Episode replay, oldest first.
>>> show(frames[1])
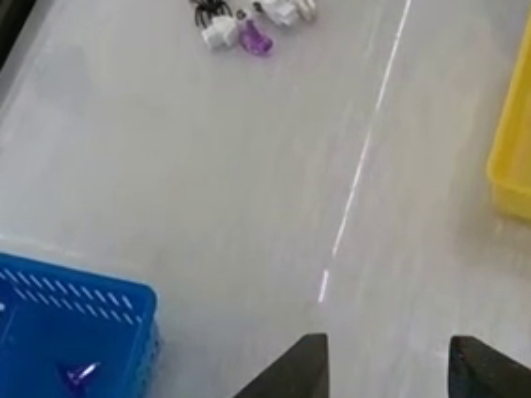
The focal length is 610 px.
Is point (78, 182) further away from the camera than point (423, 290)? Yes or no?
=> Yes.
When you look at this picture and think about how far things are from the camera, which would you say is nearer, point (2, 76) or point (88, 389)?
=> point (88, 389)
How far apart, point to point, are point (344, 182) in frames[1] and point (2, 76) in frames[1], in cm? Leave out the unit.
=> 23.7
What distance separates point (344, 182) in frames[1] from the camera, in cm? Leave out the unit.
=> 36.1
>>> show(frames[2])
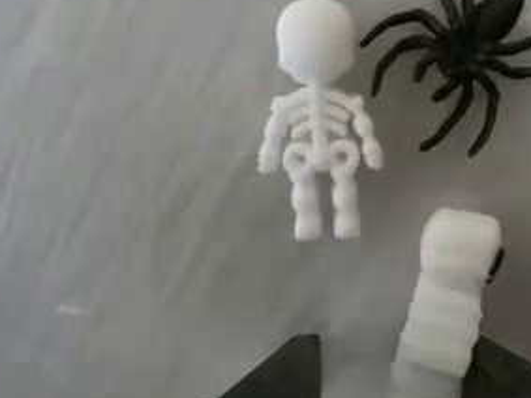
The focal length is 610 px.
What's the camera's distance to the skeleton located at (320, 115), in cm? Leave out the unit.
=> 8.9
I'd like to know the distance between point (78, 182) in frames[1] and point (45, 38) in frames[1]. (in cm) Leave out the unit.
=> 11.3
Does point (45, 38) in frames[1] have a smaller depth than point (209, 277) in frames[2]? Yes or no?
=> No.
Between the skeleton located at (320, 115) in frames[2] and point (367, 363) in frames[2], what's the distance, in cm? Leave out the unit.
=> 4.5
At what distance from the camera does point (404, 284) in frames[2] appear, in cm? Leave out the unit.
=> 10.1
